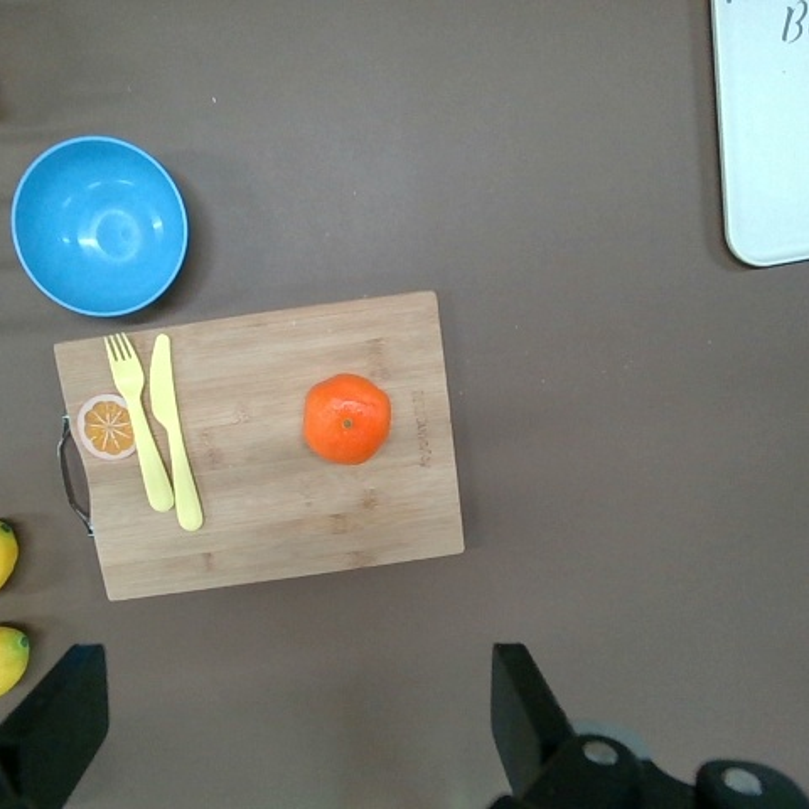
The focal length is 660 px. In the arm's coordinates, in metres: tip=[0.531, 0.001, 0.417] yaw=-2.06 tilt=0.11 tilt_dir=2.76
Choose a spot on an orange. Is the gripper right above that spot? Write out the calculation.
Orange: at (346, 408)
Where the gripper would land: (324, 400)
Error right in the image: about 0.018 m
Error up in the image: about -0.005 m
Image right, in the arm's axes = (cos(yaw), sin(yaw)) = (cos(-2.06), sin(-2.06)) = (-0.470, -0.883)
Image up, in the arm's axes = (-sin(yaw), cos(yaw)) = (0.883, -0.470)
Move = error right * image right + error up * image up = 0.018 * (-0.470, -0.883) + (-0.005) * (0.883, -0.470) = (-0.013, -0.014) m
Target = tip + move = (0.531, 0.001) + (-0.013, -0.014) = (0.518, -0.013) m
Length of the move = sqrt((-0.013)^2 + (-0.014)^2) = 0.019 m
Lined up (within 0.02 m)? 0.019 < 0.02, so yes
